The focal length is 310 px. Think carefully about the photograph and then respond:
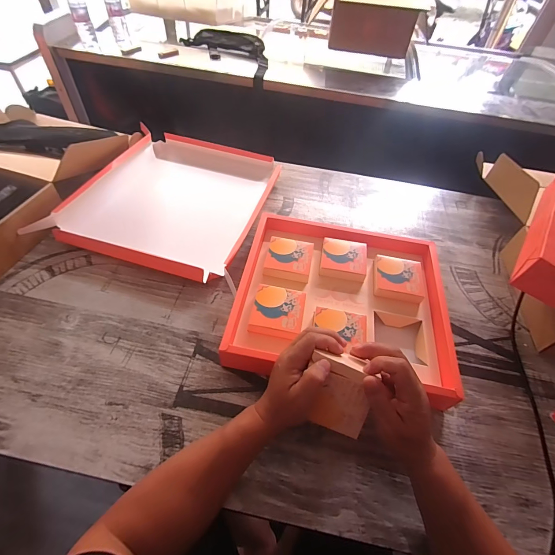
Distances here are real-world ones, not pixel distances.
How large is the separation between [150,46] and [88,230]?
0.881 m

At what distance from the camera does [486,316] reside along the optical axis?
1.999 ft

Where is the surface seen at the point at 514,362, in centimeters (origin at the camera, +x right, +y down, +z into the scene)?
(41.8, 15.0, 55.1)

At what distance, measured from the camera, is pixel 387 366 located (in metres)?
0.354

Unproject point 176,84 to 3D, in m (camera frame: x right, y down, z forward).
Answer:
(-0.589, -1.124, 1.822)

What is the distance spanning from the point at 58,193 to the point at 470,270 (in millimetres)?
900

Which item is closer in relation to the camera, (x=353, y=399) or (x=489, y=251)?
(x=353, y=399)

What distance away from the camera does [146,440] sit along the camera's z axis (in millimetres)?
437

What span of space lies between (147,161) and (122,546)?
2.674ft

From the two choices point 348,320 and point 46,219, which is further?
point 46,219

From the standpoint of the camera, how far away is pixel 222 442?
1.210 feet

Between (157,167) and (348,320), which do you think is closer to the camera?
(348,320)

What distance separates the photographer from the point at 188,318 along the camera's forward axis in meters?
0.562

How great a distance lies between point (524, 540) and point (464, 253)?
20.27 inches

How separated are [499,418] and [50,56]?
5.429ft

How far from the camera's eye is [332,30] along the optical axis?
4.091ft

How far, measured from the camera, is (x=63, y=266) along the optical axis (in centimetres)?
61.5

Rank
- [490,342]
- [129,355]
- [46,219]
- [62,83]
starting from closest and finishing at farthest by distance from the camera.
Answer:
[129,355], [490,342], [46,219], [62,83]

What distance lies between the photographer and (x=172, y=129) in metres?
2.040

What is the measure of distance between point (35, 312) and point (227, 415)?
1.274 feet

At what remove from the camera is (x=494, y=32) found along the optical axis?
77.81 inches

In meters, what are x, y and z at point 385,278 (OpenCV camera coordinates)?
(0.201, 0.002, 0.580)

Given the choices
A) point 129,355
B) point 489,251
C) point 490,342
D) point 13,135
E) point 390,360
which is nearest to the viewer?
point 390,360
